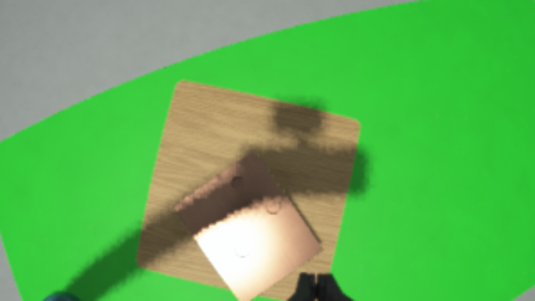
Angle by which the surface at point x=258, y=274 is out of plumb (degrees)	90°
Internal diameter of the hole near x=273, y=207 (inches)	0.7 inches
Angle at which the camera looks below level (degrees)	82°
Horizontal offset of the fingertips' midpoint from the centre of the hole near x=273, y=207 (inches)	0.9 inches
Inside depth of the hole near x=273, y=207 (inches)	0.5 inches
